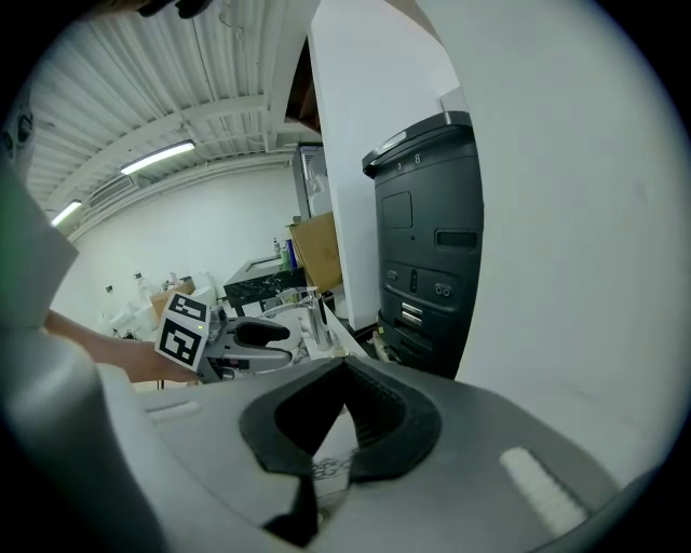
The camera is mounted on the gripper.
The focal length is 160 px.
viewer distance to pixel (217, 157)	2082 mm
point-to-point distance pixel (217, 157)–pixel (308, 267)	3178 mm
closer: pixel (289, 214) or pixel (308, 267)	Pixel (308, 267)
